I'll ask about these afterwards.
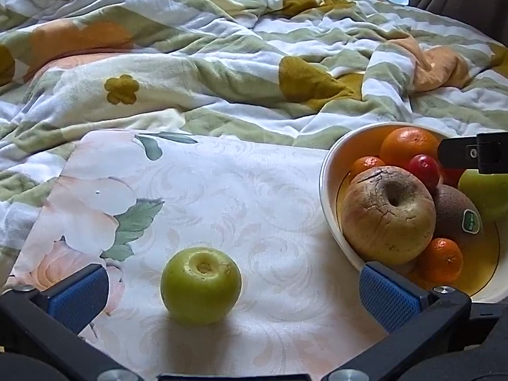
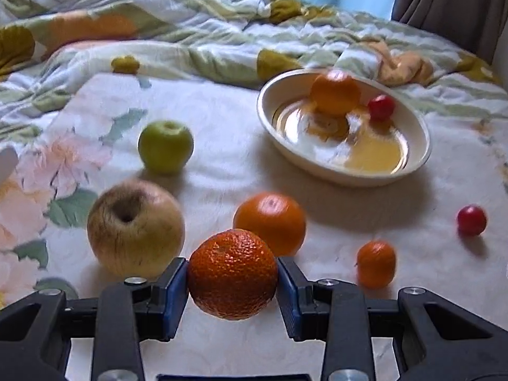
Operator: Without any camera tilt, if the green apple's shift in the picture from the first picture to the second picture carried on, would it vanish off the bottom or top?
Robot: top
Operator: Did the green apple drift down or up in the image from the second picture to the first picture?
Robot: down
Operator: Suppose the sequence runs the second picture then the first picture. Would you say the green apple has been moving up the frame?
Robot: no
